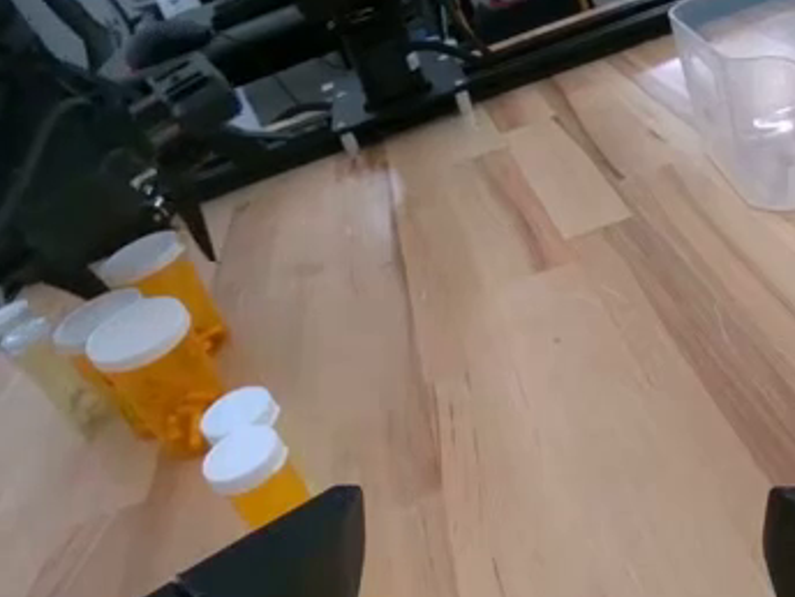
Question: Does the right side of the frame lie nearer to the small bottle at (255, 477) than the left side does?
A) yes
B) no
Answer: B)

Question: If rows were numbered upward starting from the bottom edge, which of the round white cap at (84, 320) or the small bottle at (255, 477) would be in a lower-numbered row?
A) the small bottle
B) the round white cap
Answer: A)

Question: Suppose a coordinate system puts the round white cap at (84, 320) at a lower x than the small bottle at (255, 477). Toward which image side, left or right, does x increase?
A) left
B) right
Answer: B)

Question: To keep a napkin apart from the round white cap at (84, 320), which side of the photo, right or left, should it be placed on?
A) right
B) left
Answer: A)

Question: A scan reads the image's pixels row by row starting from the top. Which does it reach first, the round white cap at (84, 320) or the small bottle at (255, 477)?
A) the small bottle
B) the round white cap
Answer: B)

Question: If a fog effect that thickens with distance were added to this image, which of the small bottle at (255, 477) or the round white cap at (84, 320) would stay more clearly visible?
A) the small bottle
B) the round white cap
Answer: A)

